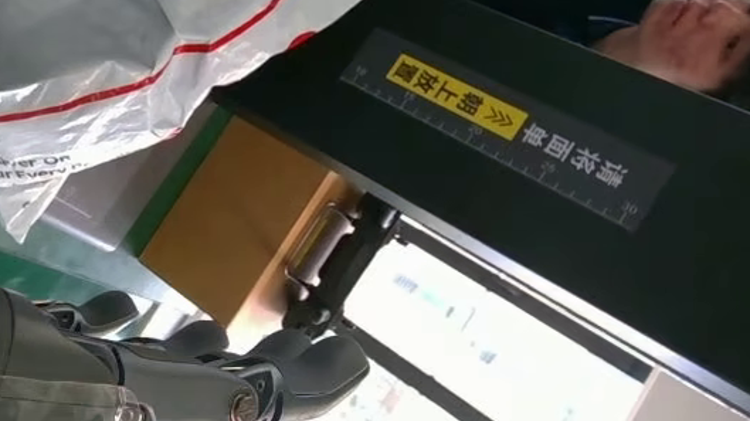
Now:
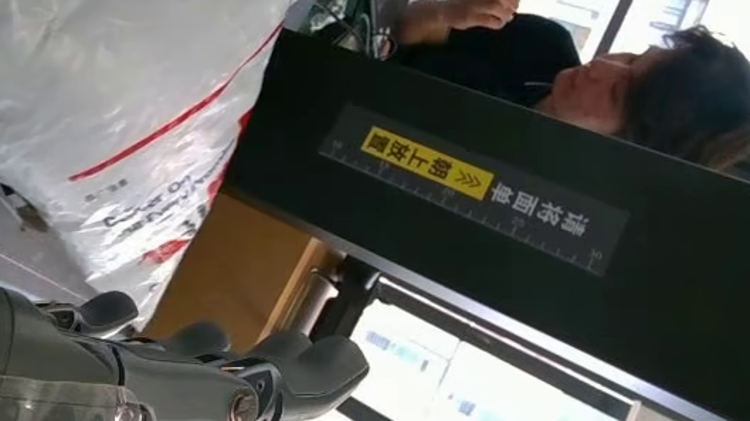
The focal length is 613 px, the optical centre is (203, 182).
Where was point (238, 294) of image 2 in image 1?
[250, 223]
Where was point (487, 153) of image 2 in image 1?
[523, 91]
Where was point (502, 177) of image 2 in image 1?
[537, 118]
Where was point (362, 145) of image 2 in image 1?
[387, 73]
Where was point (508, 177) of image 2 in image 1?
[543, 119]
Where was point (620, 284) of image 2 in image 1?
[652, 241]
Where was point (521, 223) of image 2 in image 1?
[551, 168]
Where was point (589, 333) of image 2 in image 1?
[609, 291]
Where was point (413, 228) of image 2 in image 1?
[433, 166]
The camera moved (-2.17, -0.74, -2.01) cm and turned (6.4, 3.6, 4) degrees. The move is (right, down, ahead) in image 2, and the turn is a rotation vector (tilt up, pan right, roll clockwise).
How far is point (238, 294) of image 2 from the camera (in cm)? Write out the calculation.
In image 1: (250, 223)
Lens distortion: small
Without the rotation = (250, 223) rotated by (-6.4, -3.6, -4) degrees = (217, 290)
Disparity in x = 217 - 238 = -21 px
Pixels from centre = 217 - 203 = 14 px
Depth = (focal length * move right - pixels from centre * move ahead) / disparity = (613 * (-2.17) - 14 * (-2.01)) / (-21) = (-1330.21 - (-28.14)) / (-21) = -1302.07 / (-21) = 62.0 cm
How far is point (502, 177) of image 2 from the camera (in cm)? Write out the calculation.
In image 1: (537, 118)
Lens distortion: small
Without the rotation = (537, 118) rotated by (-6.4, -3.6, -4) degrees = (484, 167)
Disparity in x = 484 - 502 = -18 px
Pixels from centre = 484 - 203 = 281 px
Depth = (focal length * move right - pixels from centre * move ahead) / disparity = (613 * (-2.17) - 281 * (-2.01)) / (-18) = (-1330.21 - (-564.81)) / (-18) = -765.4 / (-18) = 42.5 cm
